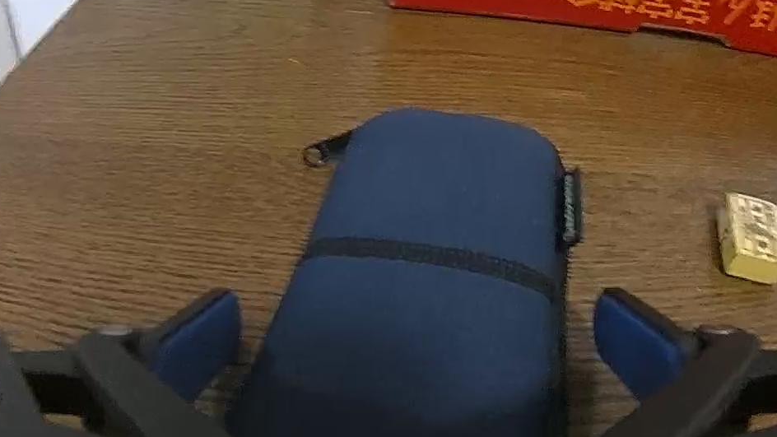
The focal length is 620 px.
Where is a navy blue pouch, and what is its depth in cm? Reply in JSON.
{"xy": [415, 337], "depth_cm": 12.9}
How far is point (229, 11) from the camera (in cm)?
30.7
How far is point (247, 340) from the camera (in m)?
0.158
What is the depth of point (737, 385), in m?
0.077
